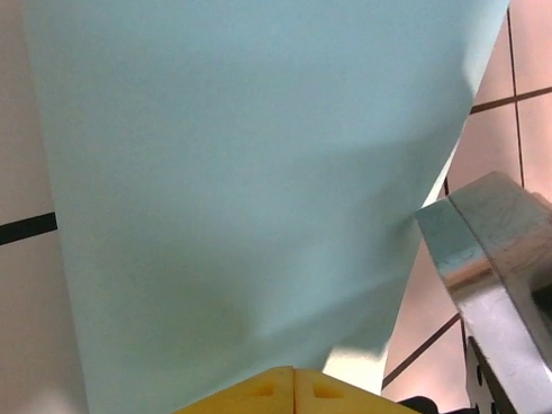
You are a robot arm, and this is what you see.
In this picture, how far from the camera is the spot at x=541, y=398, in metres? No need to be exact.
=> Looks like 0.08 metres.
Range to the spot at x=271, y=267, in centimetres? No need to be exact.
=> Approximately 13 centimetres.
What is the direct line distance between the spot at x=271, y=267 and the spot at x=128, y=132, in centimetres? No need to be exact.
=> My estimate is 5 centimetres.
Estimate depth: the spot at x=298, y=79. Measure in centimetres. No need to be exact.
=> 12 centimetres, roughly.
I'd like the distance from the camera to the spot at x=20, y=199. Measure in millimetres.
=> About 94 millimetres from the camera.
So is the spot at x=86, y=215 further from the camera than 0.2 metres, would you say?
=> No.
